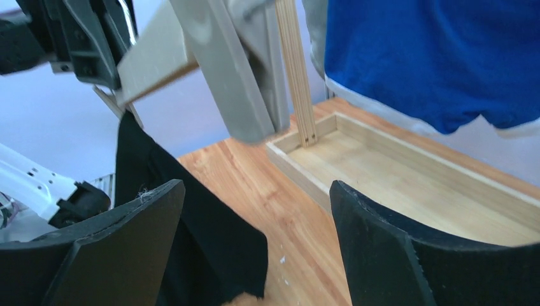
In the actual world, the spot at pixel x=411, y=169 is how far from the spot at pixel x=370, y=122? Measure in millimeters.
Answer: 241 millimeters
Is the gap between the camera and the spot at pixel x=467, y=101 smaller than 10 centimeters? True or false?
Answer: false
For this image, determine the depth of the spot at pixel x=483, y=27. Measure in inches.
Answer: 9.6 inches
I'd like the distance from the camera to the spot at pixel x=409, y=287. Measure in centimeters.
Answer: 6.8 centimeters
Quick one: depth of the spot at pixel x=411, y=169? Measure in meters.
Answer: 0.592 meters
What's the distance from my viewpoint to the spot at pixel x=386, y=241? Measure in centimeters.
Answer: 8.0 centimeters
